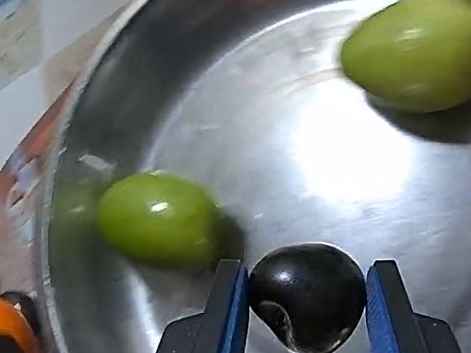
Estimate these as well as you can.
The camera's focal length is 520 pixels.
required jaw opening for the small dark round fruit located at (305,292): 28 millimeters.
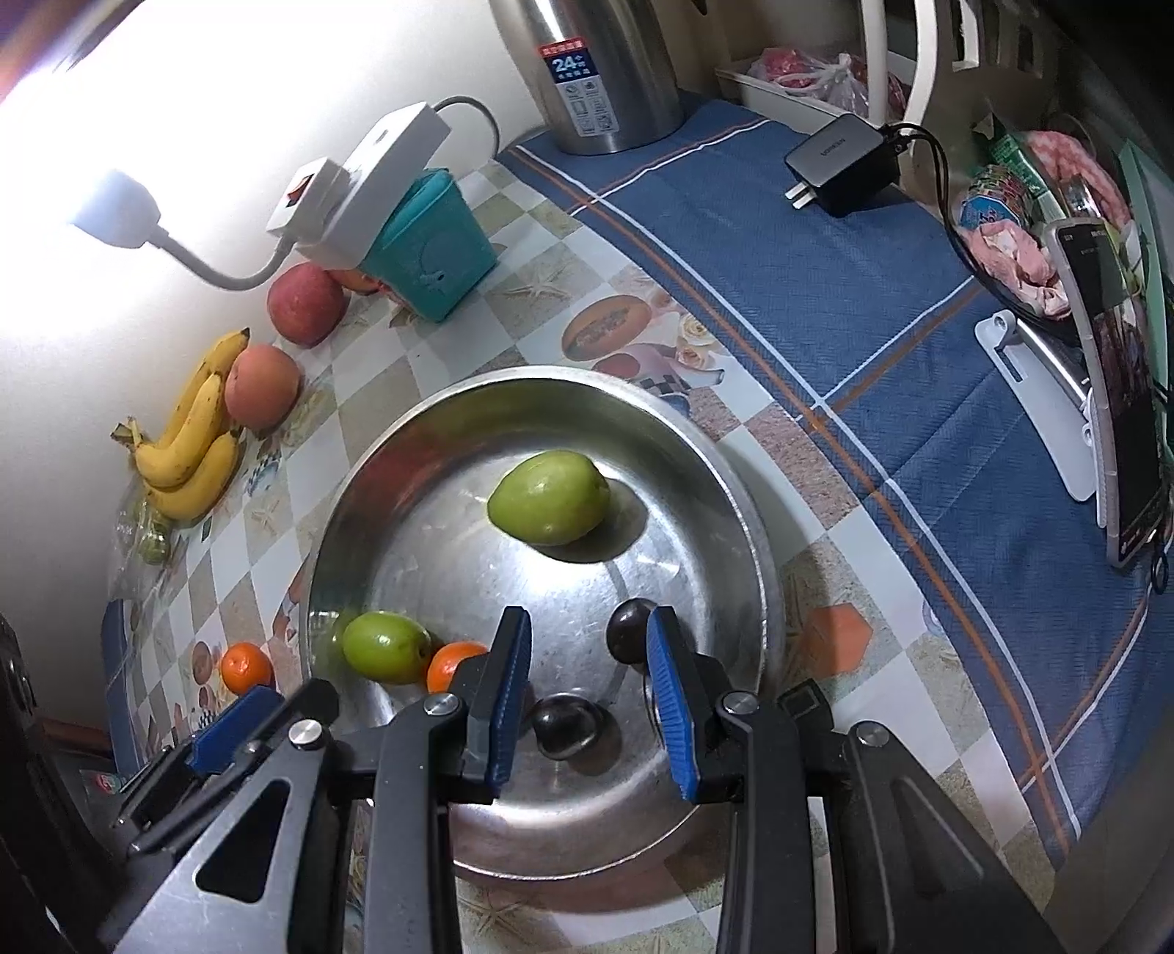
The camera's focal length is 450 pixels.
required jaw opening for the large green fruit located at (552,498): 47 millimeters.
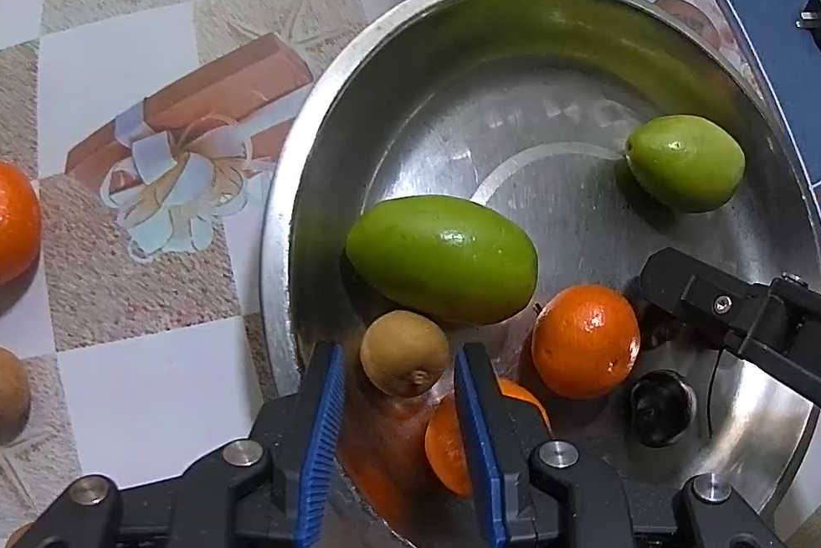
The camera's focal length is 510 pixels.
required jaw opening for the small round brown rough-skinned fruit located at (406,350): 24 millimeters.
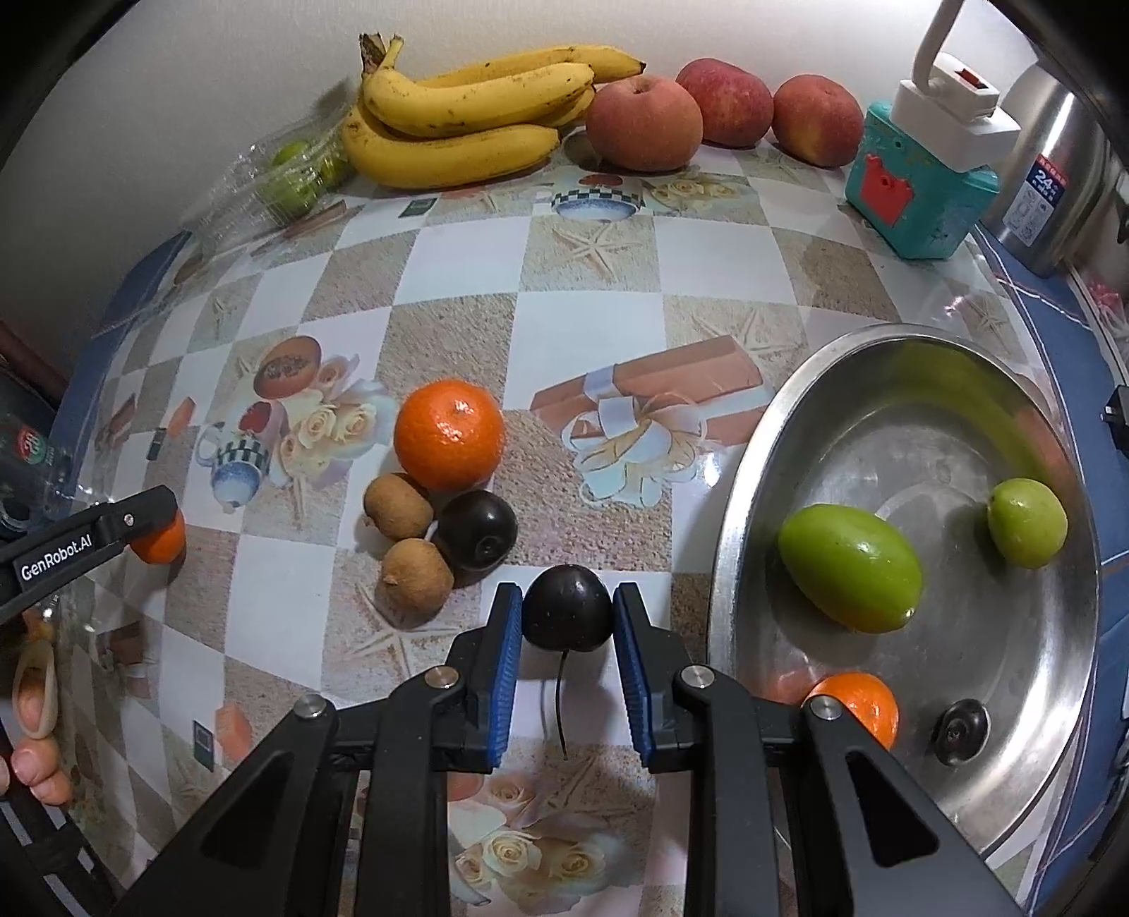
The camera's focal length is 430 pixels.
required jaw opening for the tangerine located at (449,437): 39 millimeters.
